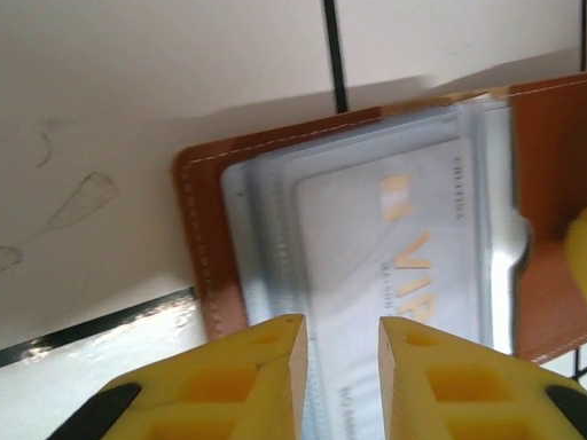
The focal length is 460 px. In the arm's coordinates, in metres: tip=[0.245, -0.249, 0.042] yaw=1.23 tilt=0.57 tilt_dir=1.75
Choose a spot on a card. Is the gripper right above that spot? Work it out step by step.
Card: at (396, 240)
Going straight down, the gripper lands at: (302, 298)
Gap right in the picture: about 0.026 m
Gap up in the picture: about 0.011 m
Picture right, in the arm's axes = (cos(yaw), sin(yaw)) = (cos(1.23), sin(1.23)) = (0.334, 0.942)
Picture up, in the arm's axes = (-sin(yaw), cos(yaw)) = (-0.942, 0.334)
Move = gap right * picture right + gap up * picture up = 0.026 * (0.334, 0.942) + 0.011 * (-0.942, 0.334) = (-0.002, 0.028) m
New position = tip + move = (0.245, -0.249) + (-0.002, 0.028) = (0.243, -0.221) m
Distance to move = sqrt((-0.002)^2 + 0.028^2) = 0.028 m
Lined up (within 0.02 m)? 0.028 >= 0.02, so no
